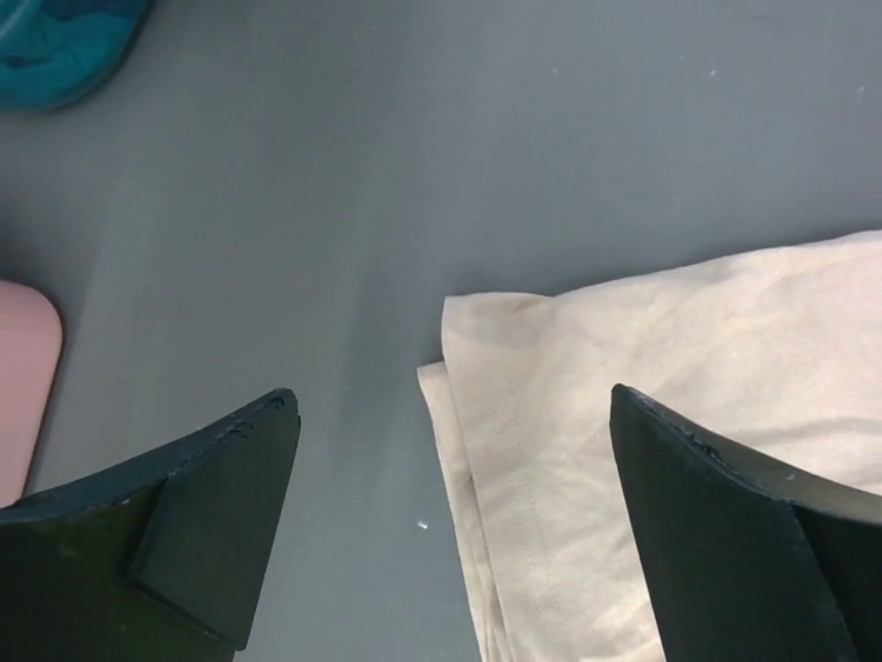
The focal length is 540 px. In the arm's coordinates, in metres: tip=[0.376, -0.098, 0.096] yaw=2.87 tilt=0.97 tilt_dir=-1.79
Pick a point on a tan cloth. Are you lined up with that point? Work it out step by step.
Tan cloth: pixel (754, 344)
Where the gripper would land if lowered straight down: (467, 396)
Offset right in the picture ≈ 0.112 m
Offset up in the picture ≈ 0.021 m
Picture right, in the arm's axes = (cos(yaw), sin(yaw)) = (cos(2.87), sin(2.87)) = (-0.963, 0.268)
Picture up, in the arm's axes = (-sin(yaw), cos(yaw)) = (-0.268, -0.963)
Move = offset right × picture right + offset up × picture up = 0.112 × (-0.963, 0.268) + 0.021 × (-0.268, -0.963) = (-0.113, 0.010) m
Target = tip + move = (0.376, -0.098) + (-0.113, 0.010) = (0.263, -0.088) m
Distance to move = √((-0.113)² + 0.010²) = 0.113 m
Lined up (within 0.02 m)? 0.113 ≥ 0.02, so no
